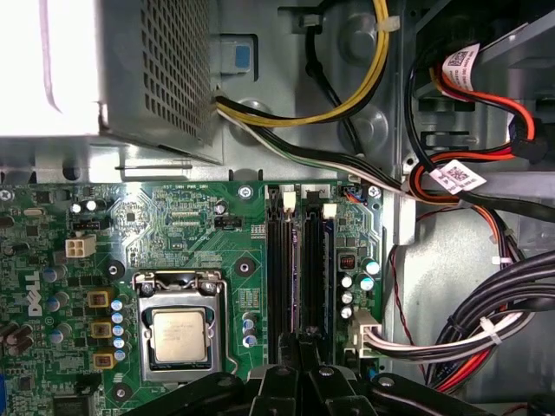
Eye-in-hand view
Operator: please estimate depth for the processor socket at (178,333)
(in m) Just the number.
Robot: 0.20
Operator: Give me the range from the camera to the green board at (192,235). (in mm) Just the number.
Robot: 197
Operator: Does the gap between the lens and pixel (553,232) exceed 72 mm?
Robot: Yes.
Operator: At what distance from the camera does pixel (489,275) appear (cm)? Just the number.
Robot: 22
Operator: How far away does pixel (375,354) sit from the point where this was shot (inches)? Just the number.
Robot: 7
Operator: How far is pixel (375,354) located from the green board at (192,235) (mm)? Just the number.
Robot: 120
